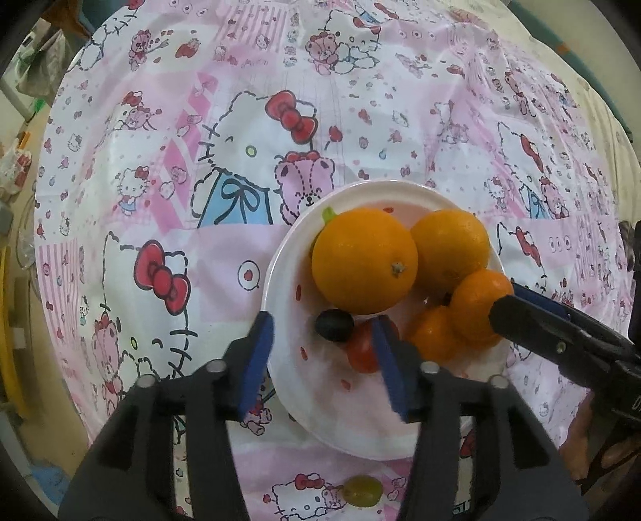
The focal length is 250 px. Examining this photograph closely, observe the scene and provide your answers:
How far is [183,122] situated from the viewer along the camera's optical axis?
157mm

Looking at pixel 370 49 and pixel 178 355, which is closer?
pixel 178 355

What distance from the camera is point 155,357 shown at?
111 millimetres

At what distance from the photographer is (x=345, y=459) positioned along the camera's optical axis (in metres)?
0.137

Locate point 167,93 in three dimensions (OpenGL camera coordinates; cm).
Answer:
(-14.3, 15.2, -15.7)

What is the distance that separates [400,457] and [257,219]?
18.4 cm

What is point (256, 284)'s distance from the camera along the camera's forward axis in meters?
0.147

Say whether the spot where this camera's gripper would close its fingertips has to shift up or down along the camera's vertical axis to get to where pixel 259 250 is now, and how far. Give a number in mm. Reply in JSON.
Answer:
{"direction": "up", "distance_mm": 39}

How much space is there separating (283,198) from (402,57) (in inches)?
9.67

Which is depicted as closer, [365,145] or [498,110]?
[365,145]

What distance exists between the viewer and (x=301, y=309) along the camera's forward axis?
0.149 meters

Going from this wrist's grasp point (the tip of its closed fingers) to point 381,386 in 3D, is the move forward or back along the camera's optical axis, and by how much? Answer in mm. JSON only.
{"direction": "forward", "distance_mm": 22}

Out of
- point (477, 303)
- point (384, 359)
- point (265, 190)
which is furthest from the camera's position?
point (265, 190)

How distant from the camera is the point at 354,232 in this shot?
0.126 m

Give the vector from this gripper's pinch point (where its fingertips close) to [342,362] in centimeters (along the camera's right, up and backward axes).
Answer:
(1.4, -3.4, -2.2)

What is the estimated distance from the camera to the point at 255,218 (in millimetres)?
155

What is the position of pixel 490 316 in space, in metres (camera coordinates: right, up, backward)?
(0.093, -0.032, -0.111)

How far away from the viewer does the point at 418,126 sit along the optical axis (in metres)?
0.187

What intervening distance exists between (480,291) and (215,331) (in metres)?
0.157

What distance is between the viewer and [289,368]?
128 millimetres

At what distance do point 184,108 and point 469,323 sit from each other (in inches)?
10.57

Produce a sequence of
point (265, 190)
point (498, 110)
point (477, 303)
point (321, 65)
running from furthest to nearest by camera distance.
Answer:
point (498, 110), point (321, 65), point (265, 190), point (477, 303)

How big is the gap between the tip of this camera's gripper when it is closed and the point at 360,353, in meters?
0.031

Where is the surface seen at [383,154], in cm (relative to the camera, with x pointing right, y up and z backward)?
(4.9, 8.2, -18.1)

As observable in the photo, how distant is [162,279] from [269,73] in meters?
0.210

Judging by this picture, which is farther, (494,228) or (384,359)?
(494,228)

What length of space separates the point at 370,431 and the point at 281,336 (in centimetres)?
8.8
